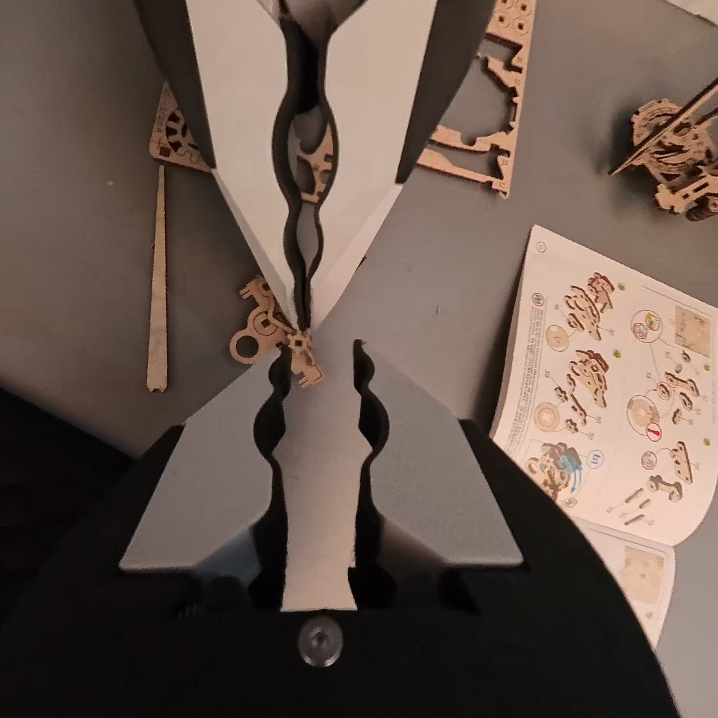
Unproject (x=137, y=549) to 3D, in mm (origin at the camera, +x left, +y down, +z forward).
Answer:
(39, 34, 60)

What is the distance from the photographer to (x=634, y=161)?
0.24 metres

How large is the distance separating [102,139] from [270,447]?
0.17 meters

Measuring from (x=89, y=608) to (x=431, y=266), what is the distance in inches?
7.72

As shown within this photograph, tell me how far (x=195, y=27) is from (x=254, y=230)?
0.05 m

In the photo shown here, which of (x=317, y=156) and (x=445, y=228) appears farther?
(x=445, y=228)

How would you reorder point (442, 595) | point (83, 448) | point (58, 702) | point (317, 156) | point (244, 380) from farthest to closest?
point (317, 156) > point (83, 448) > point (244, 380) > point (442, 595) > point (58, 702)

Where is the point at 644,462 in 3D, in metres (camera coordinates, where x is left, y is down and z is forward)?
(-0.153, 0.057, 0.215)

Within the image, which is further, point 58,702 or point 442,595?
point 442,595

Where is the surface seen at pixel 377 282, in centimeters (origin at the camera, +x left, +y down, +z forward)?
(-0.8, -3.9, 19.9)

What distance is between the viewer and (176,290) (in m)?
0.17

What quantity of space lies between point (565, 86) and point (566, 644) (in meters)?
0.29

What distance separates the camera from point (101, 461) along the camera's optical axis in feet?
0.47

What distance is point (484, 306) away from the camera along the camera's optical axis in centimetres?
21.6

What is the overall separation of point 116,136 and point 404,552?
0.21 m

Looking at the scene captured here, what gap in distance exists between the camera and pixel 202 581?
0.06 metres

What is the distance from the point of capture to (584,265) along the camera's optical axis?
23.5 centimetres

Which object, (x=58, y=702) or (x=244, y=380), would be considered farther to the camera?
(x=244, y=380)

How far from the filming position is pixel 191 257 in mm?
173

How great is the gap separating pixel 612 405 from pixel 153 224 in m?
0.25

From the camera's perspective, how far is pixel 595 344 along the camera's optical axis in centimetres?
22.2

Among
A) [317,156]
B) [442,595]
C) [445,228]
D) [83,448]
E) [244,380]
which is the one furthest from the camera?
[445,228]

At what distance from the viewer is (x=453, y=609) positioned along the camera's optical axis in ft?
0.20
